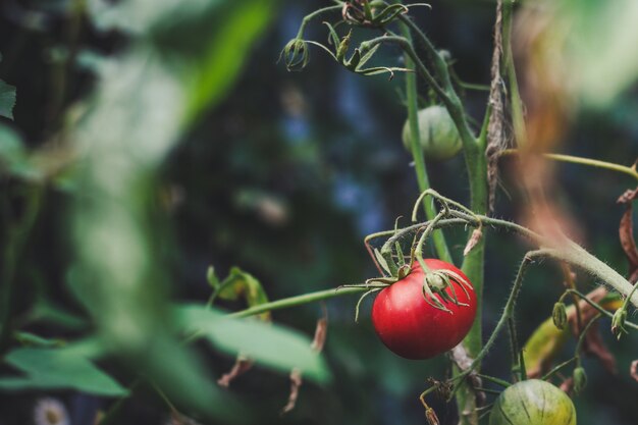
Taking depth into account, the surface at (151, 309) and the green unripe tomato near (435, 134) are 53.1 cm apart.
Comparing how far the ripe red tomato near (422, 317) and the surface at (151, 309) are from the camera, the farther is the ripe red tomato near (422, 317).
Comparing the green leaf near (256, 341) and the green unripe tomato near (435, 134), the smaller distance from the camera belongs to the green leaf.
